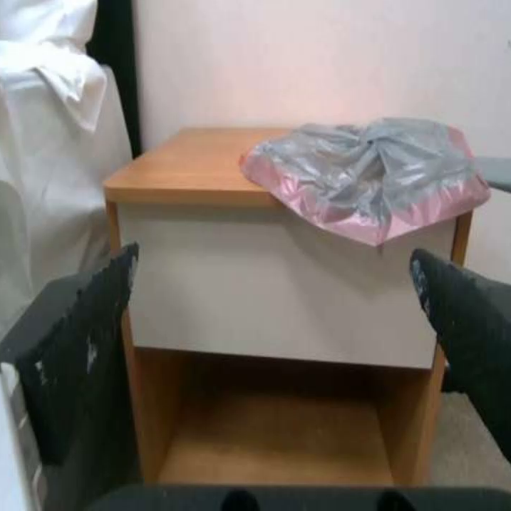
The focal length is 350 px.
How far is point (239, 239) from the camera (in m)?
0.379
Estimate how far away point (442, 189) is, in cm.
29.6
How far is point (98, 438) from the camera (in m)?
0.500
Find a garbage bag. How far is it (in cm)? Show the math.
Location: (376, 182)
Edge pixels: (269, 191), (479, 174)
Apparent size = sqrt((479 - 269)^2 + (191 - 174)^2) = 211 px
Real size: about 18.7 cm
Distance from the camera = focal length * real size / apparent size = 350 * 18.7 / 211 = 31.0 cm
